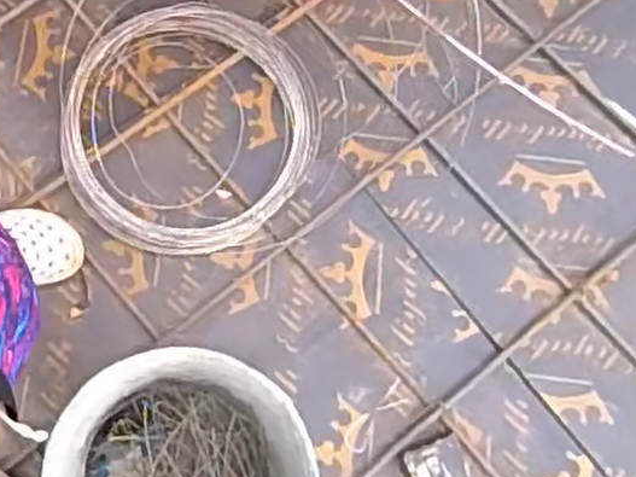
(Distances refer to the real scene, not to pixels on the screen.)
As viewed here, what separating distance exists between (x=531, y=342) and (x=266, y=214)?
0.452 meters

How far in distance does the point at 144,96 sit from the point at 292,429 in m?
0.653

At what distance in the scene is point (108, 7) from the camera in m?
1.446

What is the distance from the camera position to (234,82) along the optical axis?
145.5 centimetres

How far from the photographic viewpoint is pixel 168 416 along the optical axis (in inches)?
49.02

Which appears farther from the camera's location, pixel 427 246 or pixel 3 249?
pixel 427 246

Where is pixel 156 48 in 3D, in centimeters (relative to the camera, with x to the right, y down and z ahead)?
(-27.8, -32.5, 143.0)

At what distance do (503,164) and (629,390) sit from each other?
38.8 centimetres

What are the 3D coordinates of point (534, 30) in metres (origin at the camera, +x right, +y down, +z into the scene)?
(0.367, -0.365, 1.552)

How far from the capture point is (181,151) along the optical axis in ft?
4.649

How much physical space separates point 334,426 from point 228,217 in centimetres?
35.6

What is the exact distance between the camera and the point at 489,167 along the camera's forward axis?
1492 millimetres

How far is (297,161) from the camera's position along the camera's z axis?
1.440 metres

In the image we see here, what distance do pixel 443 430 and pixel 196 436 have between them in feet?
1.242

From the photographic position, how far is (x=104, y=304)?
135.8 cm

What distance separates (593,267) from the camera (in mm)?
1473

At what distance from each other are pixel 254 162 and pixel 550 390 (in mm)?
573

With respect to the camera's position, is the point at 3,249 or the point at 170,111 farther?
the point at 170,111

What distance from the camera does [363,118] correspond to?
147.5 cm

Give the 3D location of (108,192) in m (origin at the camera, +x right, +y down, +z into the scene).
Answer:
(-0.347, -0.074, 1.382)
